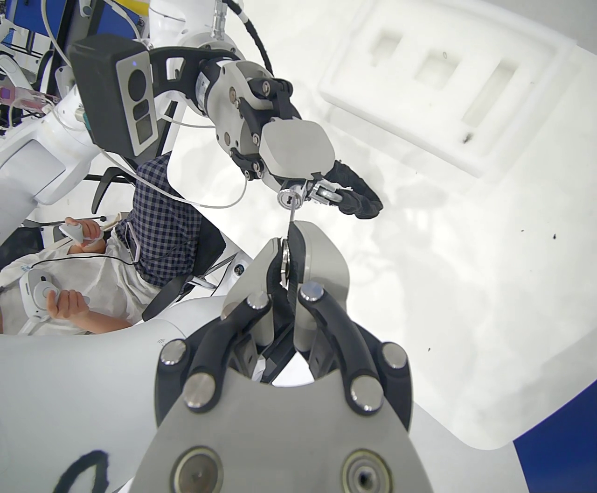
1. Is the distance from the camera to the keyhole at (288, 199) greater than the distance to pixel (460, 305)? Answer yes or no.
no
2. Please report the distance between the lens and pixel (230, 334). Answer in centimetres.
I'd estimate 7.0 centimetres.
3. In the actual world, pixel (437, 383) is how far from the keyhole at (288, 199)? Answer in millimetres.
Around 459 millimetres.
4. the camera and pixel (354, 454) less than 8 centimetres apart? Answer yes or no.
yes
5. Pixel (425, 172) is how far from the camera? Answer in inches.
14.4 inches, roughly.
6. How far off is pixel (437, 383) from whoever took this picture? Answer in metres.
It's about 0.384 metres away.
